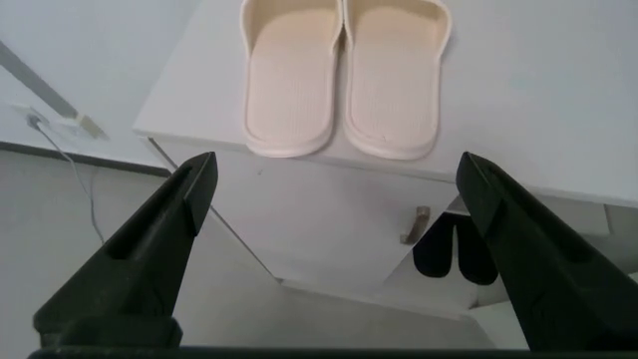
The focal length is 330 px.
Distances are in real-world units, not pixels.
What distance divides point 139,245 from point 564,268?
0.328ft

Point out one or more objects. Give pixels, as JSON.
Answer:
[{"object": "cream slippers", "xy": [391, 88]}]

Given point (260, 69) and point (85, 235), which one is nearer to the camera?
point (260, 69)

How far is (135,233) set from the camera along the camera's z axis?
82mm

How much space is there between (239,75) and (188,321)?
32.25 inches

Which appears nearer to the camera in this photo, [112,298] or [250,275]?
[112,298]

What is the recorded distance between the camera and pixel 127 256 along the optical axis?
7.8 cm

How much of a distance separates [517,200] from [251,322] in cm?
90.5

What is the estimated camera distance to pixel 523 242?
0.280 feet

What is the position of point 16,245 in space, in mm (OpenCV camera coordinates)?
(-961, 216, 1029)

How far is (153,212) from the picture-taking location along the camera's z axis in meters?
0.089

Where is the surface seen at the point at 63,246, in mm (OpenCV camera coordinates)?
(-798, 215, 1011)

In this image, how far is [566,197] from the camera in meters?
0.250

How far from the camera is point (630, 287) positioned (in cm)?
6.8

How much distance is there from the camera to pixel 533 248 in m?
0.081

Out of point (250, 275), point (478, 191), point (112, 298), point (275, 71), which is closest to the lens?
point (112, 298)

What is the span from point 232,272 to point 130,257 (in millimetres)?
916

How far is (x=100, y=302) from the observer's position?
0.208 ft
